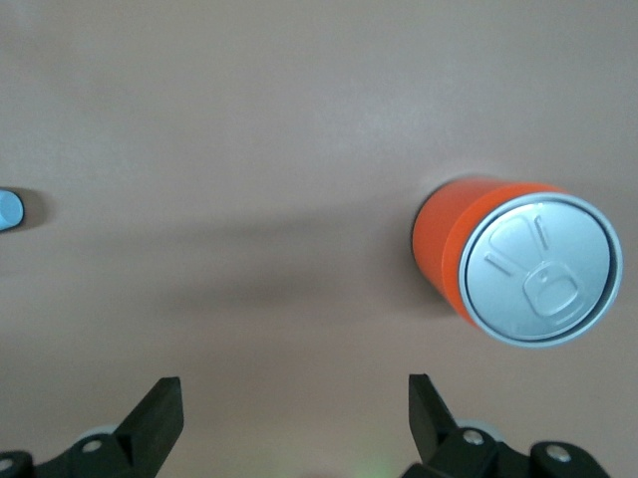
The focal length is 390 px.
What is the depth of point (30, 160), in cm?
58.4
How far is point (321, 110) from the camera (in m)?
0.556
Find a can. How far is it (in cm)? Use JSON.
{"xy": [512, 261], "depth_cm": 39.8}
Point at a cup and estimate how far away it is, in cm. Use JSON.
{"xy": [7, 210], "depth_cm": 56.6}
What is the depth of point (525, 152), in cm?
55.6
